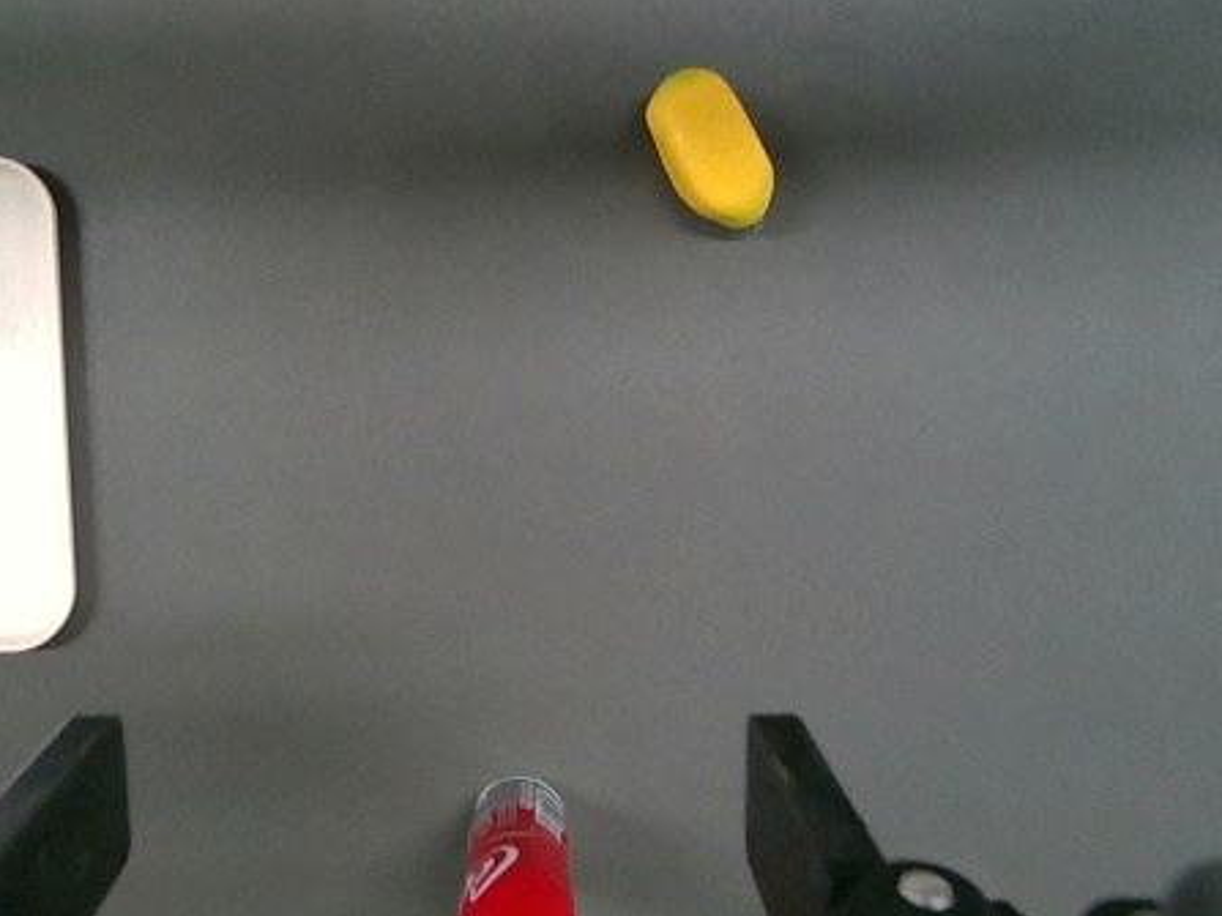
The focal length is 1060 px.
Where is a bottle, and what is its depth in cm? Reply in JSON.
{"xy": [518, 903], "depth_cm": 45.2}
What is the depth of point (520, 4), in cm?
56.4
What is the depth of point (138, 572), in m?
0.573
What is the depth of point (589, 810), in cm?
56.9
